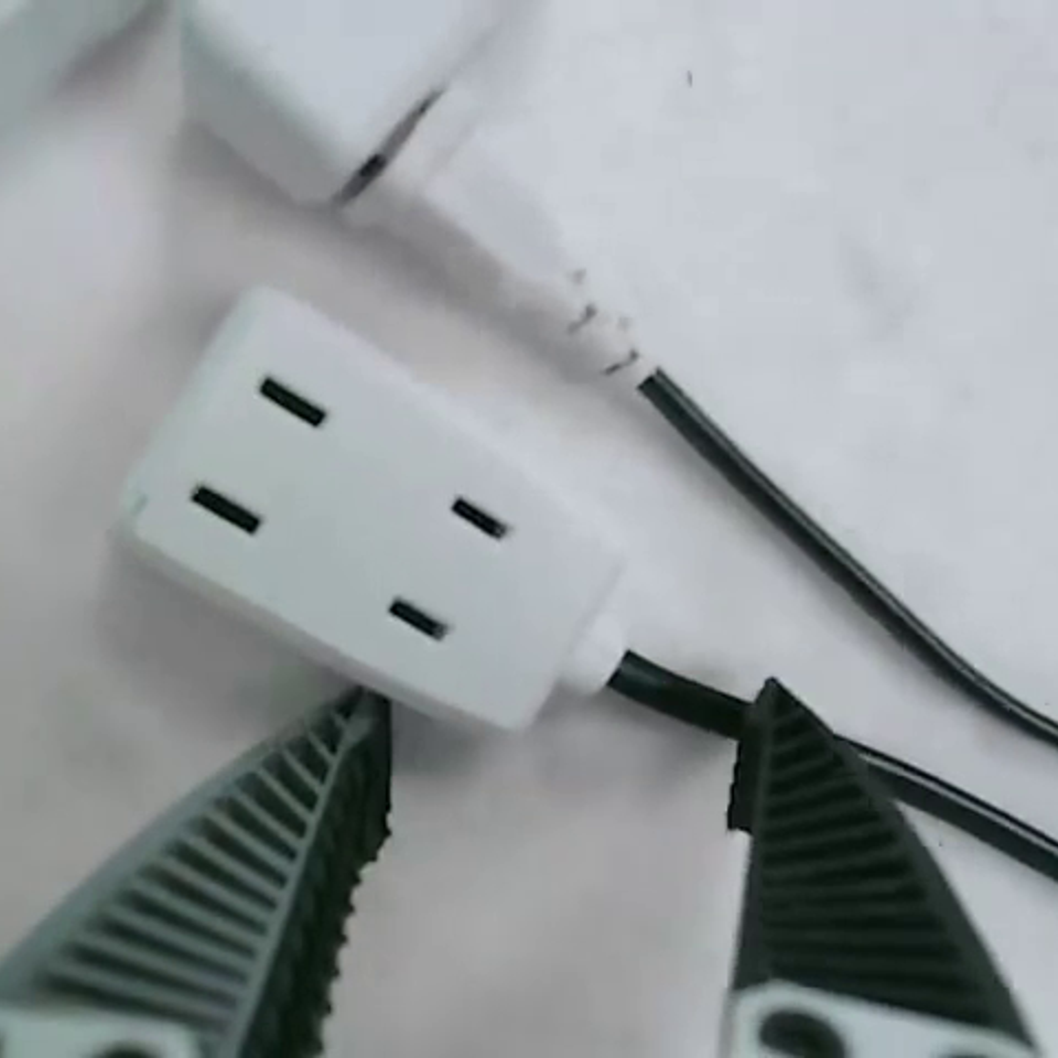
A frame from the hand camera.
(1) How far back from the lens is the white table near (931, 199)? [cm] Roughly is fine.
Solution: approx. 12 cm
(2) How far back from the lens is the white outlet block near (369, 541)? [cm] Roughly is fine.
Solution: approx. 10 cm
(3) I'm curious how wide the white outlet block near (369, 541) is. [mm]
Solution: approx. 29 mm
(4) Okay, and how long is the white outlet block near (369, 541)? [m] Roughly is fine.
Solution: approx. 0.05 m
